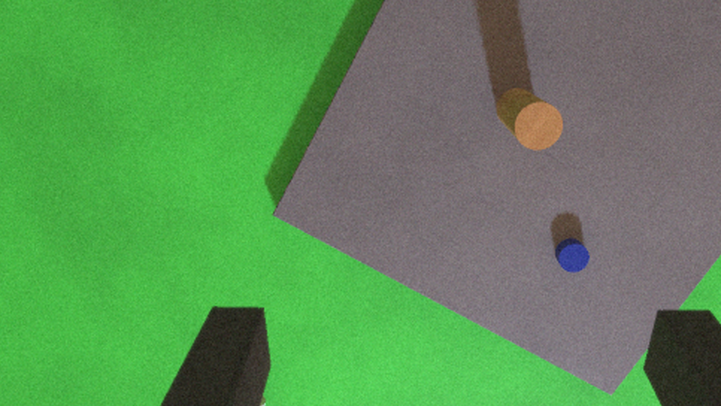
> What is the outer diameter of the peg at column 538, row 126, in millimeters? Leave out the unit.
14
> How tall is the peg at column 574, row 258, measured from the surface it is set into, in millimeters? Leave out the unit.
7
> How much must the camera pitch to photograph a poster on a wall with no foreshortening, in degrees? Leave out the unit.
74
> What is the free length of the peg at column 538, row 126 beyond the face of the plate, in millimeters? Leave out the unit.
44
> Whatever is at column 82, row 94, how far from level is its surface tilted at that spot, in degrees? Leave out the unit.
0
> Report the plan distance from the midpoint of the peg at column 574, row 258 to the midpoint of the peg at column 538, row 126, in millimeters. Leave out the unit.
59
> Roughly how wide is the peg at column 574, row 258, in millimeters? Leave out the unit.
11
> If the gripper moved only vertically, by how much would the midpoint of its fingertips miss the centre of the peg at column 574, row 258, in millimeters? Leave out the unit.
59
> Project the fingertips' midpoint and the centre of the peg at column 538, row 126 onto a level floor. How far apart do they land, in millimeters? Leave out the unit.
38
